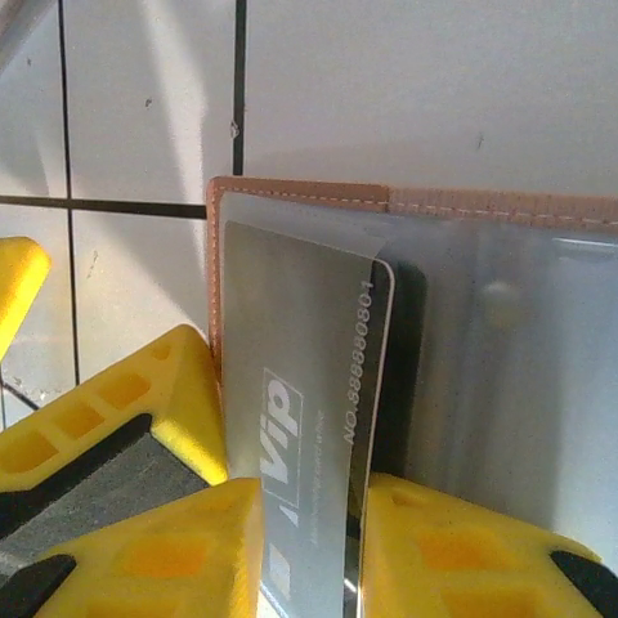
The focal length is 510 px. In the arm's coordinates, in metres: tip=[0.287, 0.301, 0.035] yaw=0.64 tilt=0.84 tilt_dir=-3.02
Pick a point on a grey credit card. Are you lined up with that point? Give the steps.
Grey credit card: pixel (296, 361)
Going straight down, the gripper lands at: (313, 498)
Gap right in the image ≈ -0.004 m
Gap up in the image ≈ 0.025 m
Image right, in the arm's axes = (cos(yaw), sin(yaw)) = (cos(0.64), sin(0.64)) = (0.802, 0.597)
Image up, in the arm's axes = (-sin(yaw), cos(yaw)) = (-0.597, 0.802)
Move = gap right × image right + gap up × image up = -0.004 × (0.802, 0.597) + 0.025 × (-0.597, 0.802) = (-0.018, 0.018) m
Target = tip + move = (0.287, 0.301) + (-0.018, 0.018) = (0.269, 0.319) m
Length of the move = √((-0.018)² + 0.018²) = 0.025 m
Lined up (within 0.02 m)? 0.025 ≥ 0.02, so no
